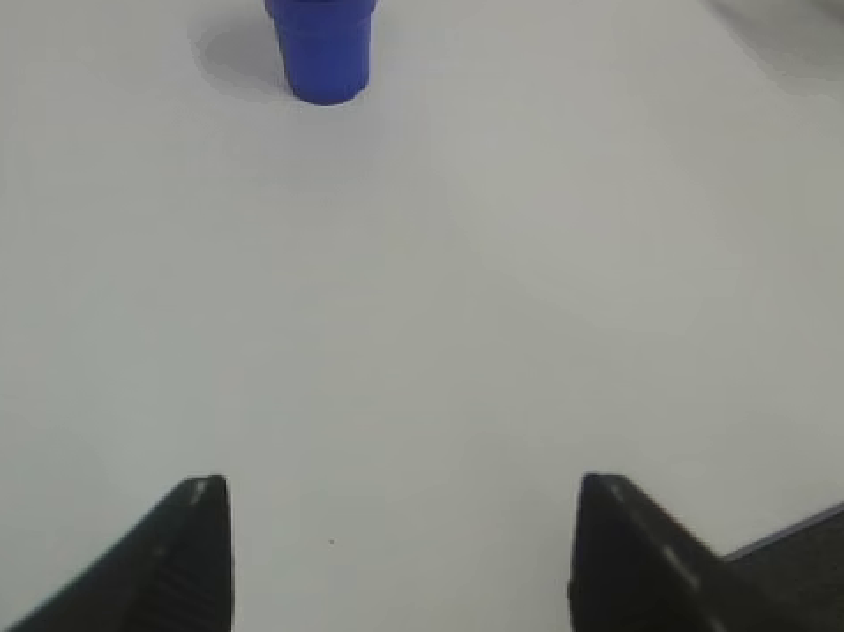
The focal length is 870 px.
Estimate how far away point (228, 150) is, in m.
0.49
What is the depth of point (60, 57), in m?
0.54
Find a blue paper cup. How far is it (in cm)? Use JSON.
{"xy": [318, 4], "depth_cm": 44.7}
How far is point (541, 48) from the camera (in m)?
0.54
